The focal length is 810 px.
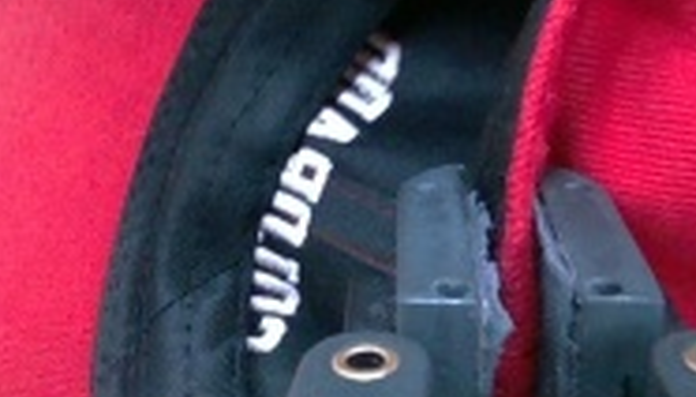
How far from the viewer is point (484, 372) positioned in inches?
3.21

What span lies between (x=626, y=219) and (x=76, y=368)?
0.123m

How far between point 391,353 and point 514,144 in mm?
33

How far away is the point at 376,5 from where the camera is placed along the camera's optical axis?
14.5cm

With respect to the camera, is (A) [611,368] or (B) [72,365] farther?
(B) [72,365]

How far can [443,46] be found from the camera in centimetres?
15.1

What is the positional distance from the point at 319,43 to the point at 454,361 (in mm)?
85

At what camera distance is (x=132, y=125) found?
0.621 ft

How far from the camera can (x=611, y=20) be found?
105mm

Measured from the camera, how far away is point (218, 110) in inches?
5.98

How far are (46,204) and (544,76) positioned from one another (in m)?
0.137

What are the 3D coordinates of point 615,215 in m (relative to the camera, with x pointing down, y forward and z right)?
(0.002, 0.091, 0.031)

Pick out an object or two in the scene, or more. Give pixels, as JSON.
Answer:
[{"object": "black inner band", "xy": [368, 20]}]

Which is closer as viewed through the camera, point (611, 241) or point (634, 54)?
point (611, 241)

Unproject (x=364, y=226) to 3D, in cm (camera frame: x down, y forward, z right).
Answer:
(0.5, 14.8, 0.3)

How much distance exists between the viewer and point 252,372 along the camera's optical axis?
156mm

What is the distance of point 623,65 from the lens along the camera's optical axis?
0.351ft
